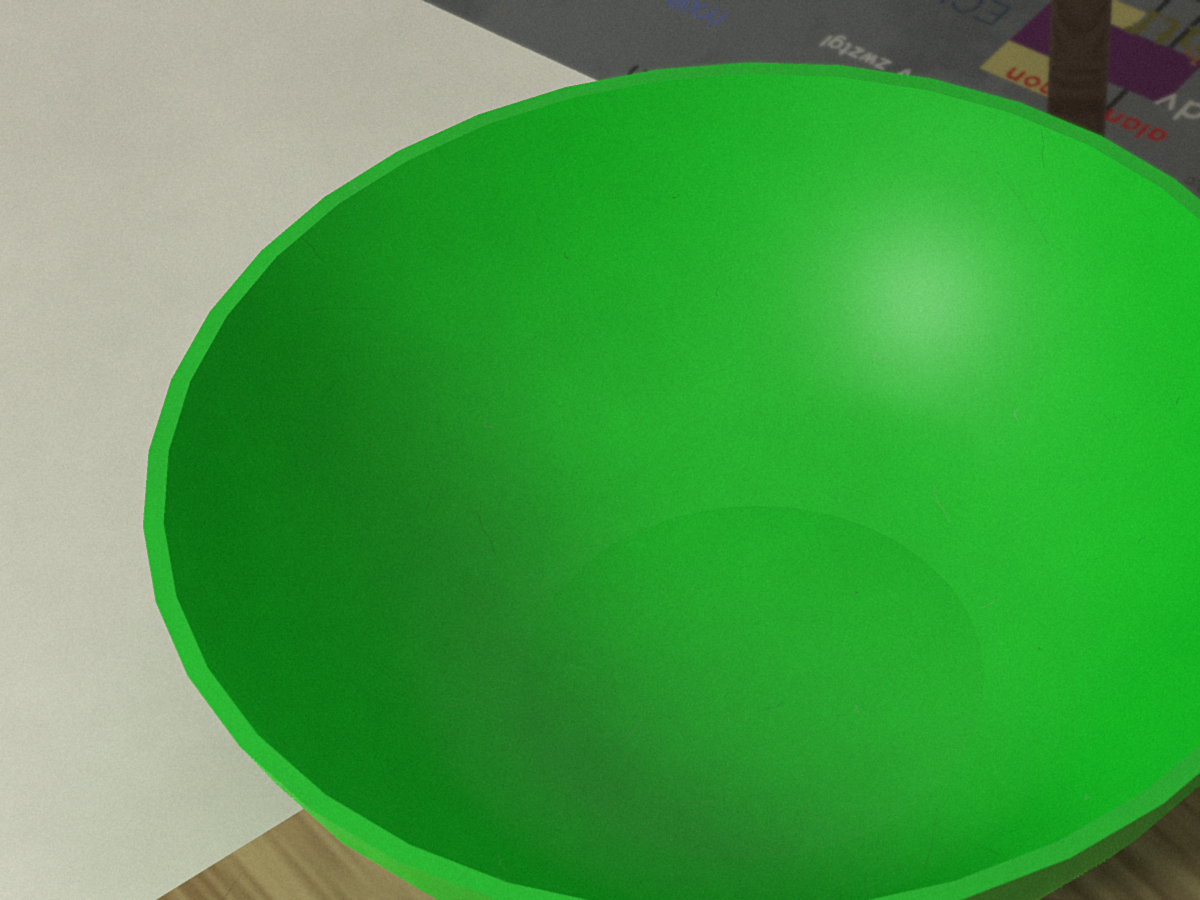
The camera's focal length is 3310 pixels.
### Compute the depth of pixel (952,266) in camera coordinates. Give it in m.
Approximately 0.538 meters.

### distance from pixel (952,266) to the bowl @ (708,496)? Give it in m.
Approximately 0.055 meters.

### Please give distance of pixel (172,657) from pixel (1180,559). Give it in m.
Approximately 0.161 meters.

### What's the 3D distance pixel (864,443) to pixel (870,534)? Give it in m.
Approximately 0.017 meters.

### How far back from the lens is the bowl @ (708,496)? Give it in m.
Approximately 0.542 meters.

